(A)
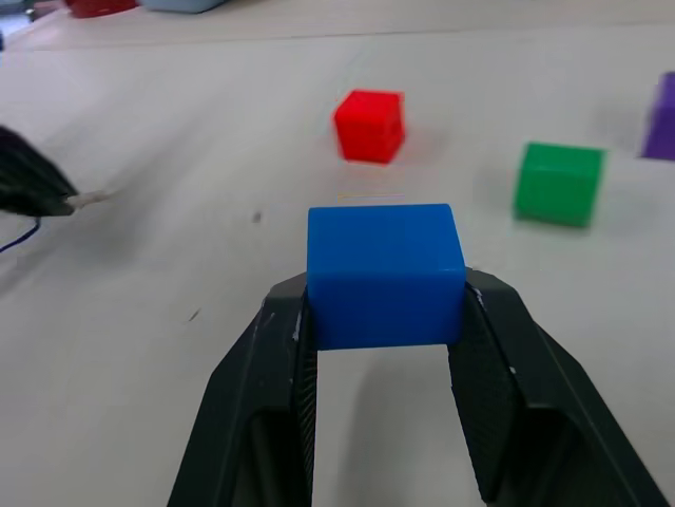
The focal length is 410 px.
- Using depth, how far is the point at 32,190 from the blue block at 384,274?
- 17.7 cm
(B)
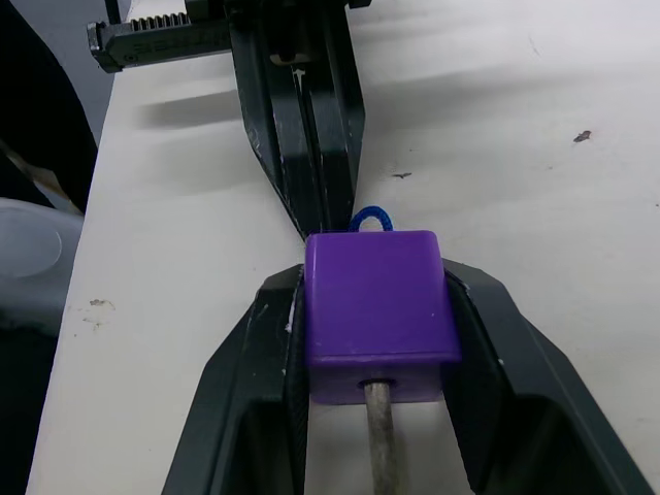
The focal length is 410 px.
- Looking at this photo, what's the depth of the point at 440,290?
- 7.9 cm
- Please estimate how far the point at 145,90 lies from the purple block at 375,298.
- 13.8 cm
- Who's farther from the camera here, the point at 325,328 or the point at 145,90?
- the point at 145,90
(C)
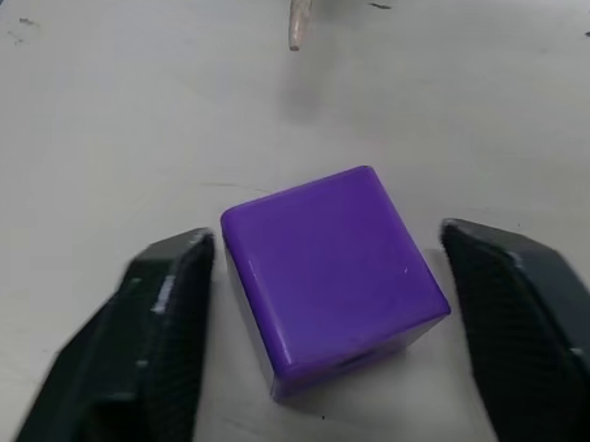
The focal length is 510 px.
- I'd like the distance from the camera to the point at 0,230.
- 10.8 cm
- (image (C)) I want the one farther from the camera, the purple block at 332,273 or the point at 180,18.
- the point at 180,18
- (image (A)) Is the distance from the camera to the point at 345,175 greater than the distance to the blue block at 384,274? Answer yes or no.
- yes
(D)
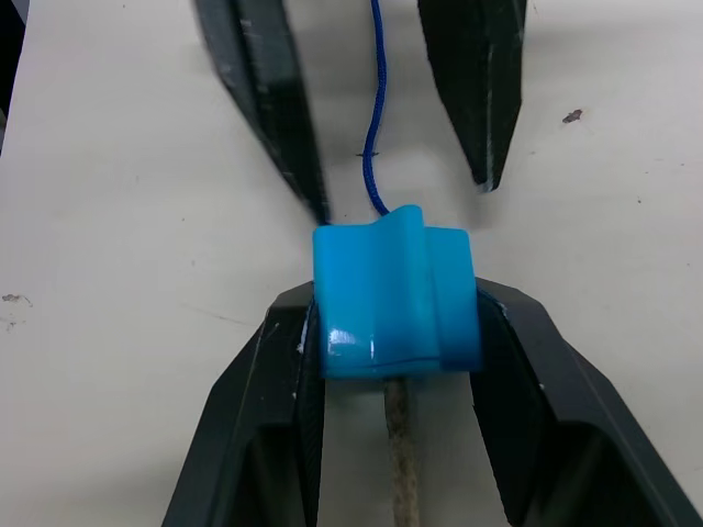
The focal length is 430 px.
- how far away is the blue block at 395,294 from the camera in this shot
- 7.7 cm
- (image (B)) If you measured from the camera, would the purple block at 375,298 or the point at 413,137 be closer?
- the purple block at 375,298
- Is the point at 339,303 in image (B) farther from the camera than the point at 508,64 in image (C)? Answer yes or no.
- no
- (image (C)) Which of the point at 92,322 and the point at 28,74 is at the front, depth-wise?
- the point at 92,322
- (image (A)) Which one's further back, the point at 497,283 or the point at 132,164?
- the point at 132,164
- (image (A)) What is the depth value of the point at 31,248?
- 25.3 cm
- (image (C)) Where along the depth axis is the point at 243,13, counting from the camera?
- 13.9 cm
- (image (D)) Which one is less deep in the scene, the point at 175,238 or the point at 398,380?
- the point at 398,380
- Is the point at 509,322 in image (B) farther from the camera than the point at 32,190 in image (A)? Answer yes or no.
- no
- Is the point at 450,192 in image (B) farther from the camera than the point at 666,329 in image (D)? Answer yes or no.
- yes
